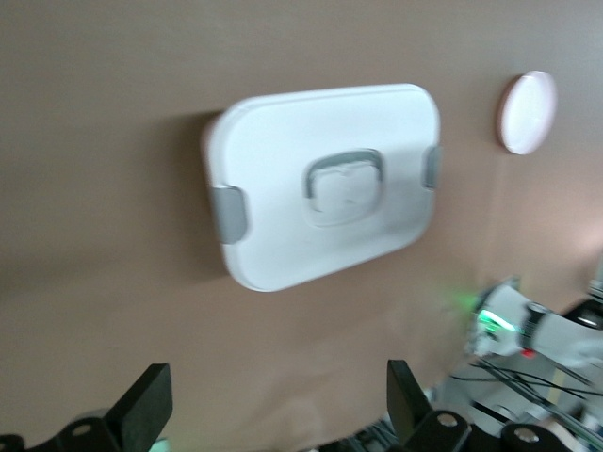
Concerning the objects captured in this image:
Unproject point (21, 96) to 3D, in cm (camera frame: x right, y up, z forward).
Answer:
(-31.2, 14.7, 39.9)

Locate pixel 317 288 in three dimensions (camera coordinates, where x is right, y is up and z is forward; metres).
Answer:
(0.025, -0.112, 0.700)

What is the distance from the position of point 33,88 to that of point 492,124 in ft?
2.644

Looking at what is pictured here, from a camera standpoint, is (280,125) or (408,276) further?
(408,276)

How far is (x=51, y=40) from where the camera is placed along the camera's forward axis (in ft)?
1.300

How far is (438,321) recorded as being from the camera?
0.928m

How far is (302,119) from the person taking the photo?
0.403m

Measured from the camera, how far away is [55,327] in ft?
1.614

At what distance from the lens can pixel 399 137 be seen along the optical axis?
0.478 metres

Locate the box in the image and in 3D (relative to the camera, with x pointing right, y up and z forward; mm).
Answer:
[325,184], at (25, 56, 446)

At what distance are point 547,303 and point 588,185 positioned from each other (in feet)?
1.313

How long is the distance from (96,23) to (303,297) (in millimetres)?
514

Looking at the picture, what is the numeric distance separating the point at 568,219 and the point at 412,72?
79.6 cm

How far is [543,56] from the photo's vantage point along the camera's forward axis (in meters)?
0.794

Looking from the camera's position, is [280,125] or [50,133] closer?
[280,125]

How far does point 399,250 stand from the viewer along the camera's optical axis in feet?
2.535

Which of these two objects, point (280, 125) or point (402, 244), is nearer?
point (280, 125)

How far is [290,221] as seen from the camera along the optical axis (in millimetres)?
441
